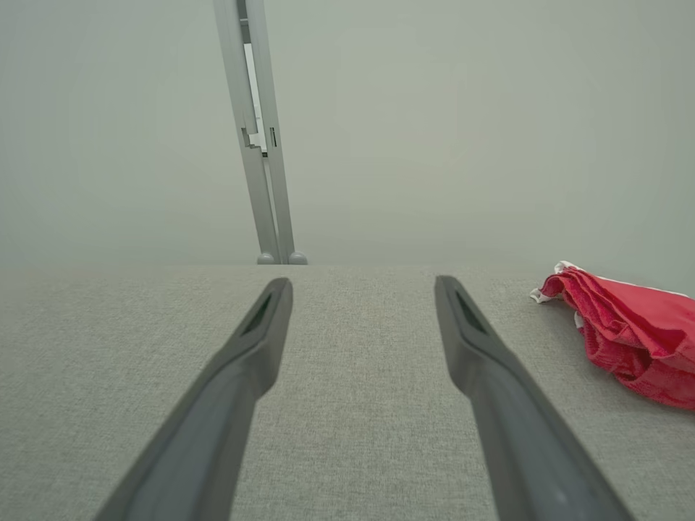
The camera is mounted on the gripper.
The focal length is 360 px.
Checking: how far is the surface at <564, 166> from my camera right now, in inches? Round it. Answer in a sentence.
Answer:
The camera is separated from the surface at <564, 166> by 25 inches.
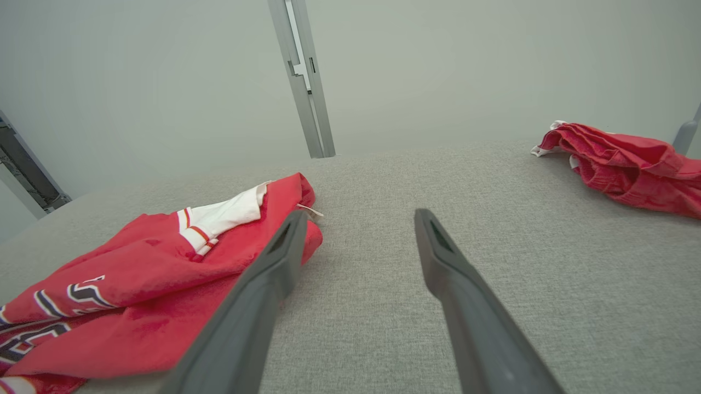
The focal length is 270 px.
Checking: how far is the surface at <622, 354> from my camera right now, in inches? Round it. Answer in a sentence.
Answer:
The camera is separated from the surface at <622, 354> by 6 inches.
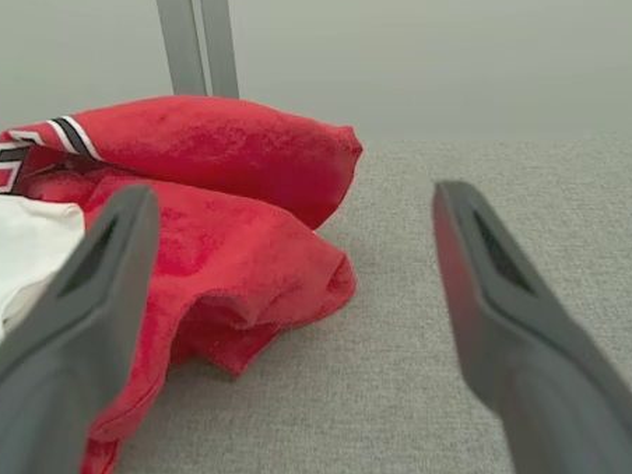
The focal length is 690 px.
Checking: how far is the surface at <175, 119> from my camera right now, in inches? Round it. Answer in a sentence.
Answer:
The camera is separated from the surface at <175, 119> by 10 inches.
